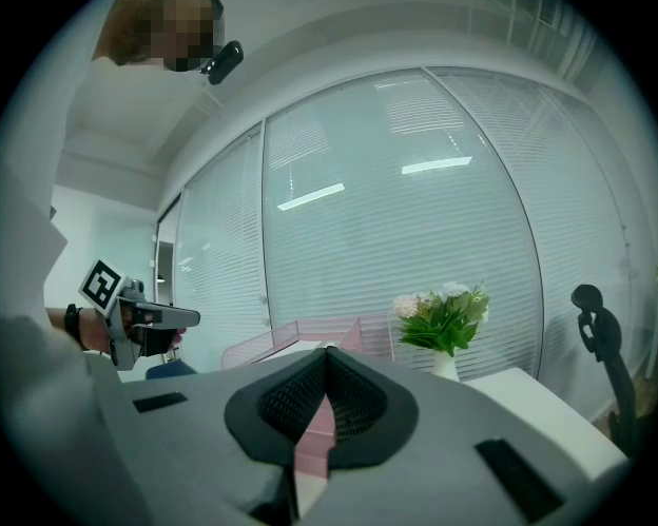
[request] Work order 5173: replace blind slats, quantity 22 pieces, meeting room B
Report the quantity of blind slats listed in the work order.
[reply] The work order lists 22 pieces.
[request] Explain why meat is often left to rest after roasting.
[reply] Resting lets the juices settle back through the meat, so less is lost when it is carved.
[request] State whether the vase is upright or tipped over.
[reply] The vase is upright.
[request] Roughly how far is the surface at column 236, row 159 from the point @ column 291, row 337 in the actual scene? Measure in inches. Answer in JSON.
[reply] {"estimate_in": 44.3}
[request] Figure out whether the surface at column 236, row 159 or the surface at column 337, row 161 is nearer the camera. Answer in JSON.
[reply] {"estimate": "surface at column 337, row 161"}
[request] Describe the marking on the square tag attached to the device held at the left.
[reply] It has a blocky black and white pattern, like a fiducial marker.
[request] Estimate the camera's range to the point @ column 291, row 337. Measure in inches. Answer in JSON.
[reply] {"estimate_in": 18.6}
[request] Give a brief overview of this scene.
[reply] A wide-angle view shows a room with large glass panels and horizontal blinds behind a white table. Pink mesh items and a vase of flowers are near the table, with a dark gripper in the foreground. A person at the left holds a handheld device with a square tag on it.
